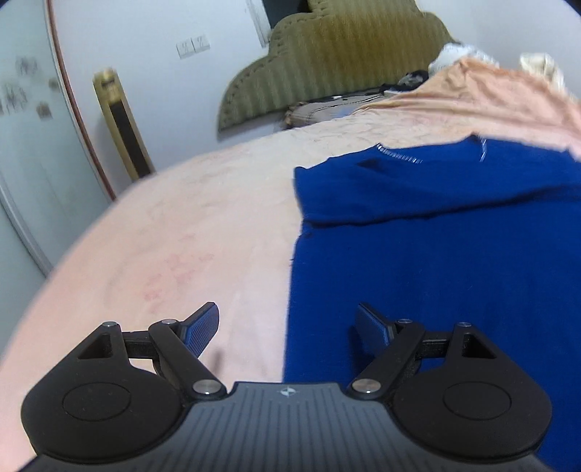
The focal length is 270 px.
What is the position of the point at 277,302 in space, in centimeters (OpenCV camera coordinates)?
(-0.8, 4.7, 20.7)

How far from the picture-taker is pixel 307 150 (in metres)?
0.51

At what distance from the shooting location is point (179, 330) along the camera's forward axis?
10.1 centimetres

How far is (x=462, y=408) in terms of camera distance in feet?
0.15

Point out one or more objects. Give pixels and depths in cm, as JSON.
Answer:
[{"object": "pink bed cover", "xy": [182, 225], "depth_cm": 37.2}, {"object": "blue sweater", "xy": [436, 261], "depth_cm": 18.9}]

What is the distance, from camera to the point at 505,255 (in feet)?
0.55

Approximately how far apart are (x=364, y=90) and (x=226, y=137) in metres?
0.87

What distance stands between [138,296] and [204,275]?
82 mm

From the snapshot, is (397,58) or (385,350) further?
(397,58)

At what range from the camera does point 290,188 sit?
0.38 metres

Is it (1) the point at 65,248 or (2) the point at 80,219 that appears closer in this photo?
(1) the point at 65,248

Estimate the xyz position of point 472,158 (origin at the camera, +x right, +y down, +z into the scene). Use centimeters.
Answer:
(27.0, -12.2, 31.7)

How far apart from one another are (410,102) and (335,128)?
0.777 ft

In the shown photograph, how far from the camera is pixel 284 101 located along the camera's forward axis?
1.35m

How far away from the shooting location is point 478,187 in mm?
243

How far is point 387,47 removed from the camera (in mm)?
1291

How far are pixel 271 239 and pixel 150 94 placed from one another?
4.523ft

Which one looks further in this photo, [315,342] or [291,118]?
[291,118]
